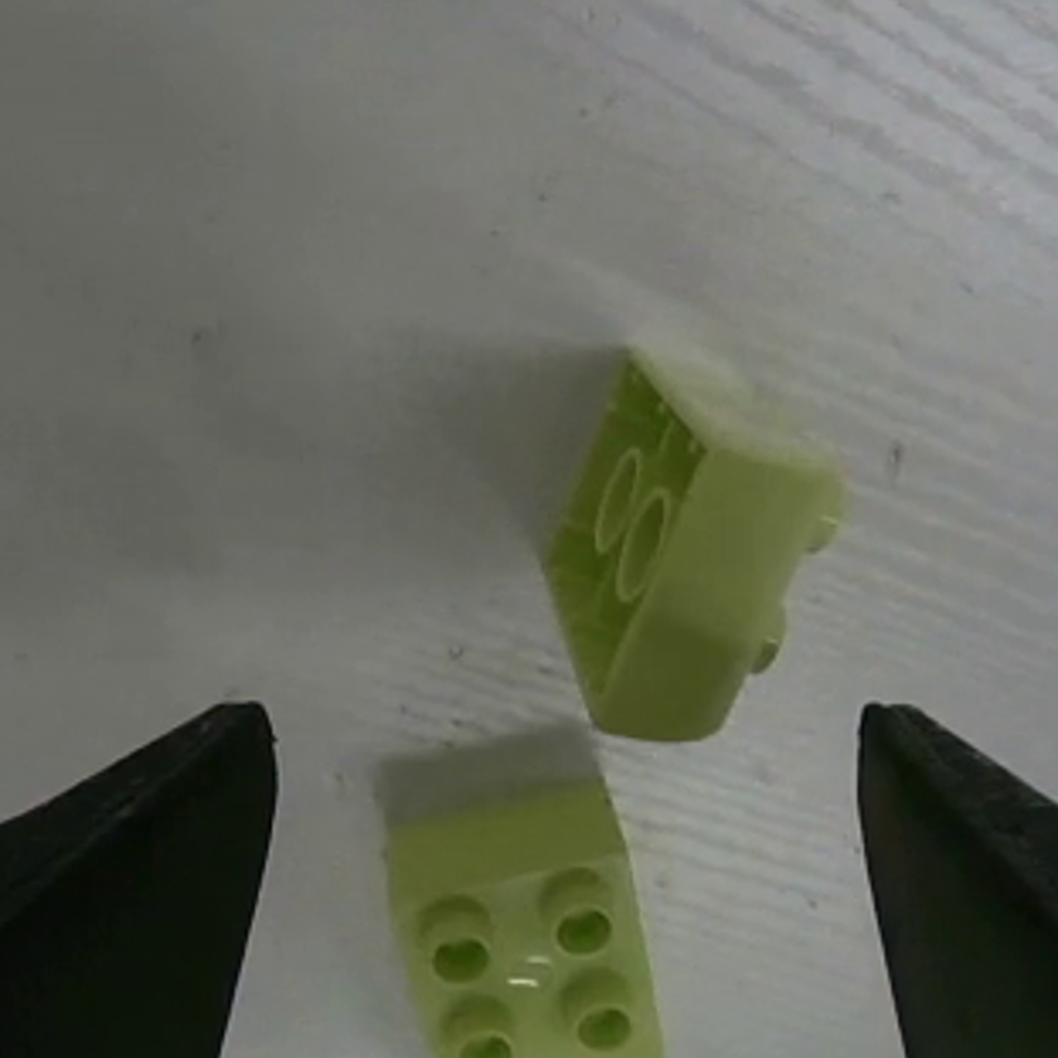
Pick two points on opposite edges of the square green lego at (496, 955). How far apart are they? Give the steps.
True size ≈ 3.0 cm
Endpoints: (411, 976), (636, 923)
Size in the image = √((636 − 411)² + (976 − 923)²) = 231 px
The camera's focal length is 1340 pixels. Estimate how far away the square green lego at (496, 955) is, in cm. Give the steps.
Depth = focal length × true size / size in the image = 1340 × 3.0 / 231 = 17.4 cm
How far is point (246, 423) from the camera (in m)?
0.16
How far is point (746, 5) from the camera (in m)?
0.15
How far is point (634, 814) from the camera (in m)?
0.19
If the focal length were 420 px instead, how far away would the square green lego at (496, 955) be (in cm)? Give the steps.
Depth = focal length × true size / size in the image = 420 × 3.0 / 231 = 5.5 cm
